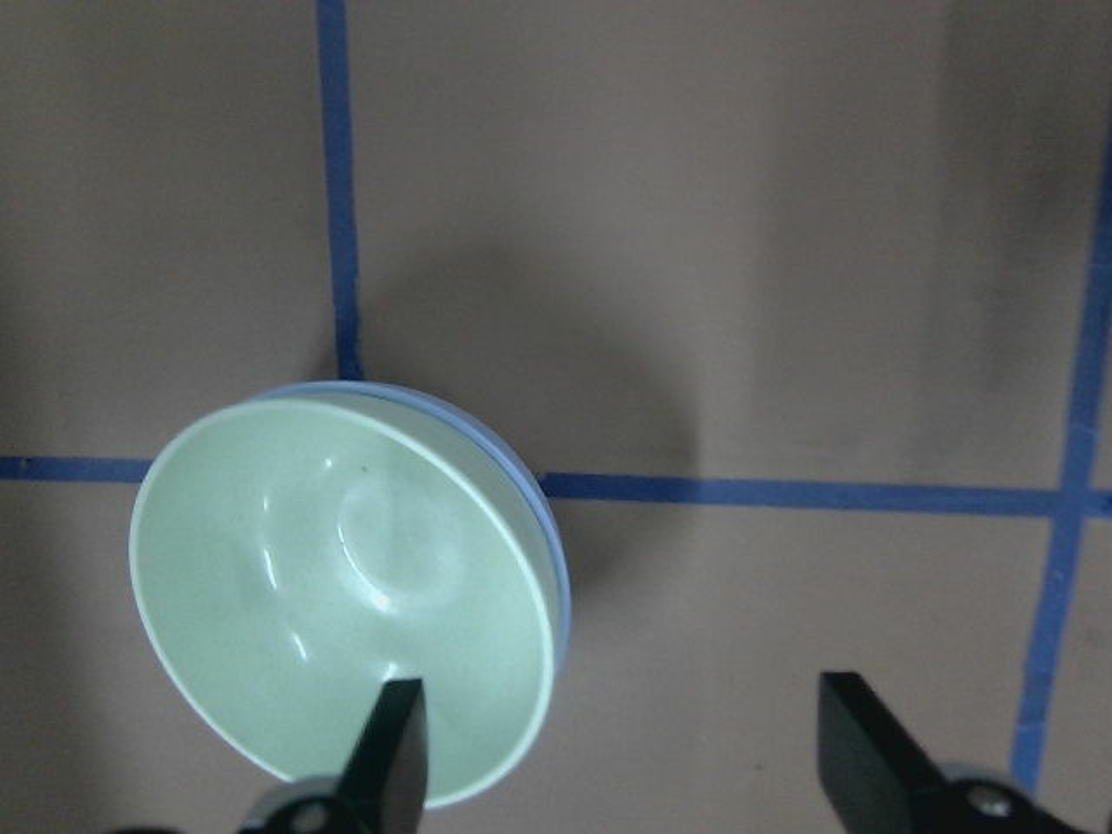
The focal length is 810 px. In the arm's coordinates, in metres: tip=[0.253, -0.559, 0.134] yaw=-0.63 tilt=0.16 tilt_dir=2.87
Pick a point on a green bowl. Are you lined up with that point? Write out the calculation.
Green bowl: pixel (334, 546)
Going straight down, the gripper lands at: (648, 511)
Gap right in the image ≈ -0.112 m
Gap up in the image ≈ -0.009 m
Image right, in the arm's axes = (cos(yaw), sin(yaw)) = (cos(-0.63), sin(-0.63)) = (0.808, -0.589)
Image up, in the arm's axes = (-sin(yaw), cos(yaw)) = (0.589, 0.808)
Move = gap right × image right + gap up × image up = -0.112 × (0.808, -0.589) + (-0.009) × (0.589, 0.808) = (-0.096, 0.059) m
Goal = tip + move = (0.253, -0.559) + (-0.096, 0.059) = (0.157, -0.500) m
Length of the move = √((-0.096)² + 0.059²) = 0.113 m
Lined up (within 0.02 m)? 0.113 ≥ 0.02, so no
